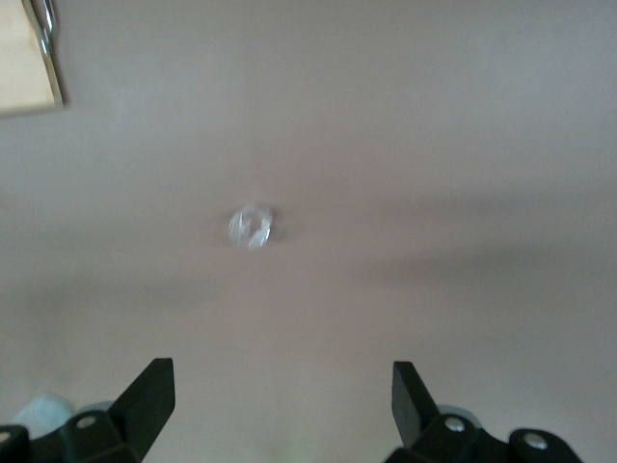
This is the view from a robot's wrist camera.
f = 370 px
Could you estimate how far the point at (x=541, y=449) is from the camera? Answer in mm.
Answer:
about 93mm
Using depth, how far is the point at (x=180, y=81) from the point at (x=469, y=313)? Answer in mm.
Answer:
about 512mm
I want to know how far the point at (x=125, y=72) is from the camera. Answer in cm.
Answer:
about 47.0cm
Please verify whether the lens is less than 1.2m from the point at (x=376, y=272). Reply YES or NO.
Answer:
YES
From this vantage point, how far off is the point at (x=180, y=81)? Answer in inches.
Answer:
about 18.6in
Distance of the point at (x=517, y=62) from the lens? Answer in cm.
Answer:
about 46.0cm
